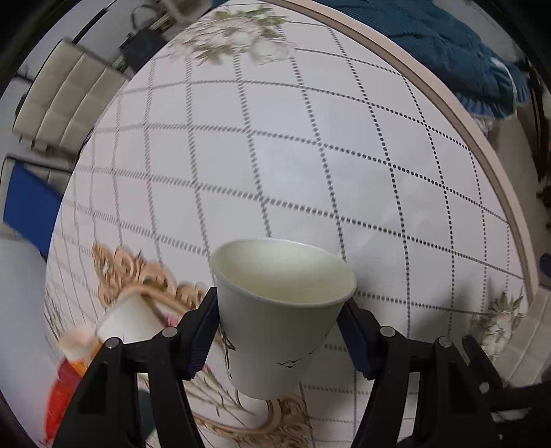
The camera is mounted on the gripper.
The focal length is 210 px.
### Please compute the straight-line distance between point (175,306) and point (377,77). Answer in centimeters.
30.8 cm.

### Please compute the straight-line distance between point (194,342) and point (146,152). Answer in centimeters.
20.3 cm.

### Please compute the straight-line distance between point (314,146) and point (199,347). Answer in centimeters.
16.1 cm.

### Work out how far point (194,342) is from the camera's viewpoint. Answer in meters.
0.070 m.

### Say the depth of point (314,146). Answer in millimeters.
163 mm.

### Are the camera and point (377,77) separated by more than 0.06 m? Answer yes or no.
Yes.

